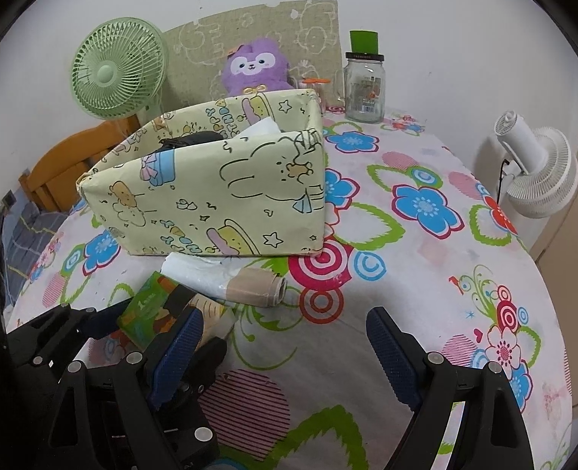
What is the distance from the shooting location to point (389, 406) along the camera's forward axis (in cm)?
9.5

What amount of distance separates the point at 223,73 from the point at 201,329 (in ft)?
1.62

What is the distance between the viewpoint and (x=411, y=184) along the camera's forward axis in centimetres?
23.7

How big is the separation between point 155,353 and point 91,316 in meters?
0.09

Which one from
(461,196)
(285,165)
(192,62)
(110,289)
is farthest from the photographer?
(192,62)

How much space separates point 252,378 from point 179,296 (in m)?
0.07

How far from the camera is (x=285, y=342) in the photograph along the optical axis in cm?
13.3

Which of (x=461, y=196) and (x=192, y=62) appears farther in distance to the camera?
(x=192, y=62)

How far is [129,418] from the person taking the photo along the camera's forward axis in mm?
38

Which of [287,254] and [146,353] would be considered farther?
[287,254]

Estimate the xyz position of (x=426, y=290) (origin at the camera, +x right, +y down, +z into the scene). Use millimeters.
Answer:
(100, 39, 144)

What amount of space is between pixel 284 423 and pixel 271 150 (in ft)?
0.48

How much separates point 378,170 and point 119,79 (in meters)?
0.44

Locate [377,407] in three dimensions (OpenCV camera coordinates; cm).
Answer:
(5.0, 9.4, 9.6)

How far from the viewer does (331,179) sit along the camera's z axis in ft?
0.83

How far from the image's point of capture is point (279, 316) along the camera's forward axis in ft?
0.48

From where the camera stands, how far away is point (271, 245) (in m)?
0.17

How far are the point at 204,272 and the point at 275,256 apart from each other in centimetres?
5.6

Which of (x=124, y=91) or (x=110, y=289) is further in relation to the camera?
(x=124, y=91)

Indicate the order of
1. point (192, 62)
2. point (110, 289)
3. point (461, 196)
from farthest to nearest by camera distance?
1. point (192, 62)
2. point (461, 196)
3. point (110, 289)

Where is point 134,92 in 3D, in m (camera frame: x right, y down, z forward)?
(-0.271, -0.259, 0.289)

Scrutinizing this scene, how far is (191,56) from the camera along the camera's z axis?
1.334 ft

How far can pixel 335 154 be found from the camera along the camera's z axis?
297 millimetres
